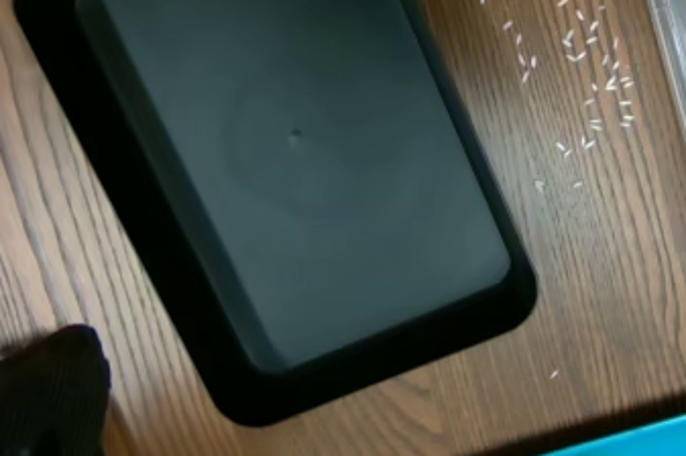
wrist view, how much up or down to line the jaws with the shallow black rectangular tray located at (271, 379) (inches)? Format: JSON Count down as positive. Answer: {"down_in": 9.2}
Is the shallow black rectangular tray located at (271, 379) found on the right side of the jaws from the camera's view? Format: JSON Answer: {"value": false}
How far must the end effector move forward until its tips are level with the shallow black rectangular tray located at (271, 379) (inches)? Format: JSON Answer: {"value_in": 8.5}
